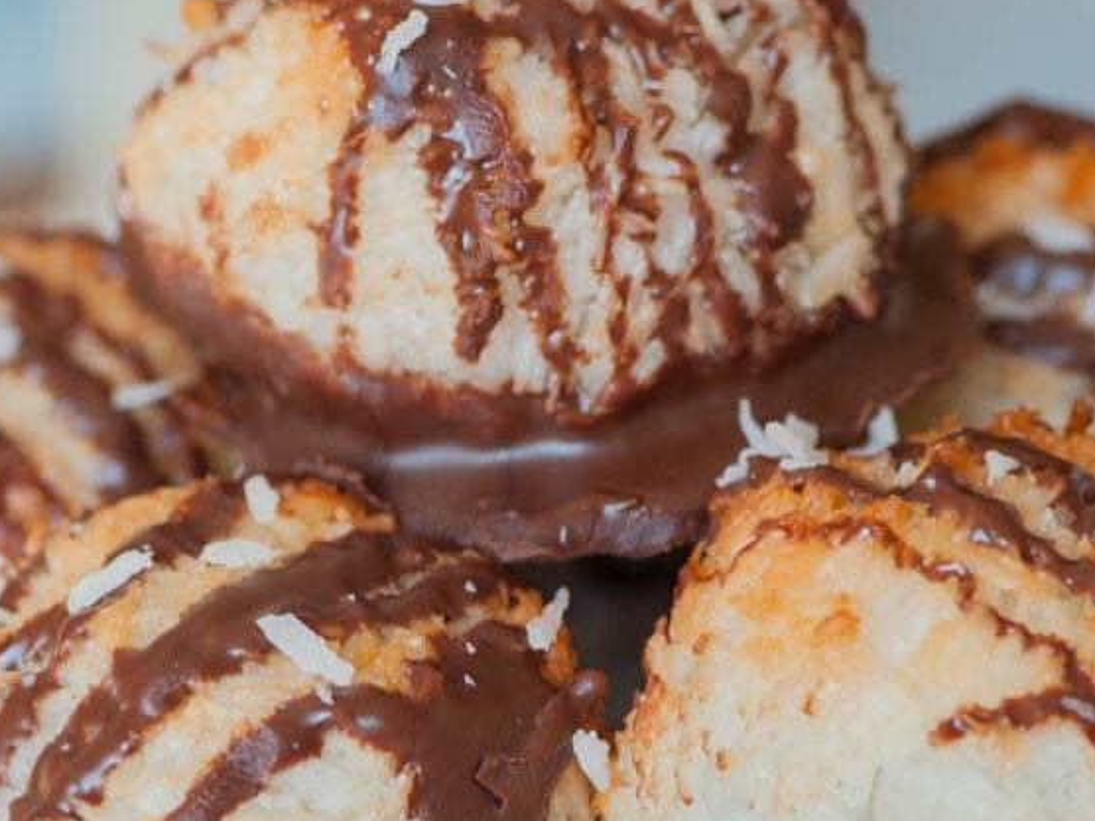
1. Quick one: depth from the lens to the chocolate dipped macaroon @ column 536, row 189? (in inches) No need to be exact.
14 in
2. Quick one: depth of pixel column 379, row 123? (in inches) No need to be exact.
14 in
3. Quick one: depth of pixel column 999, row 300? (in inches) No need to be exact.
15 in
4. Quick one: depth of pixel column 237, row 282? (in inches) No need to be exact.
14 in
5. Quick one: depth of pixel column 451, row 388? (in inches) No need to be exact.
14 in
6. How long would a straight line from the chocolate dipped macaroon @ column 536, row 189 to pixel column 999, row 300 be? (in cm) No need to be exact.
4 cm
